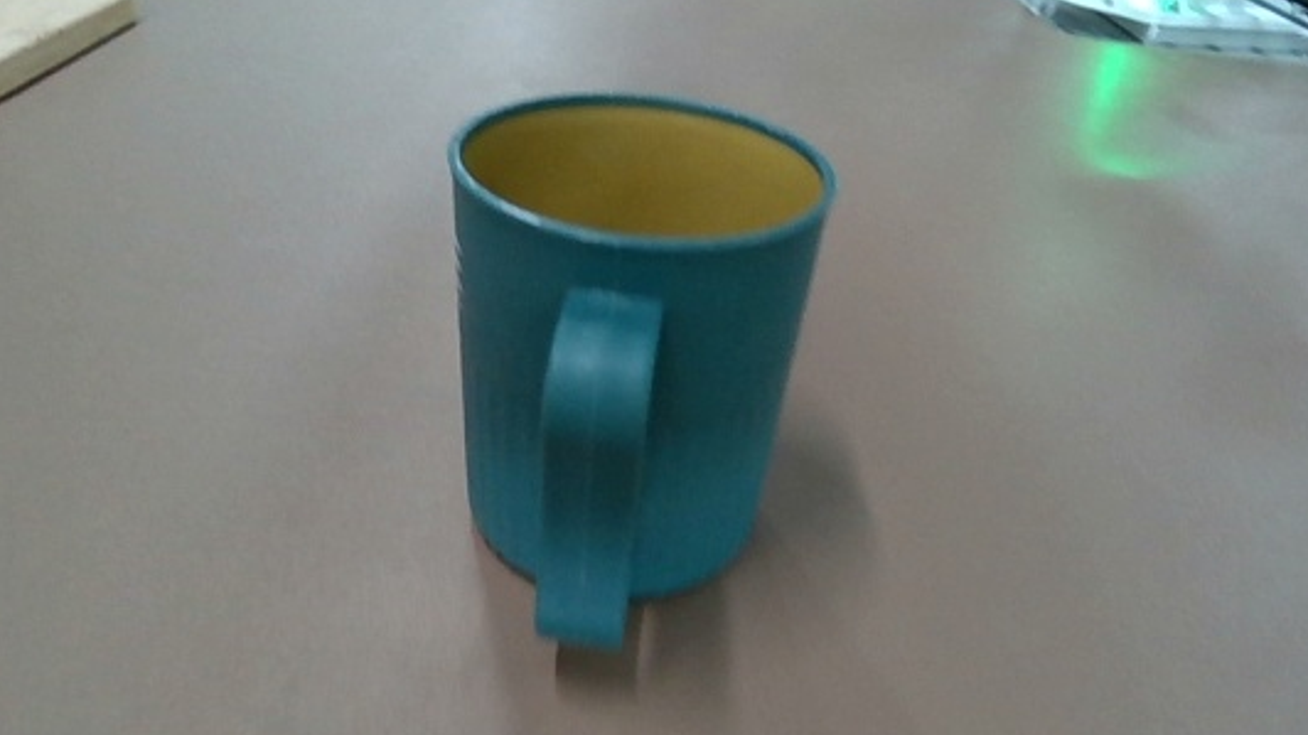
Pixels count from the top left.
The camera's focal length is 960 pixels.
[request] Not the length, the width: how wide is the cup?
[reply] 70 mm
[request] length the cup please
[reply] 119 mm
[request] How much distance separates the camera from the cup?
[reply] 162 mm
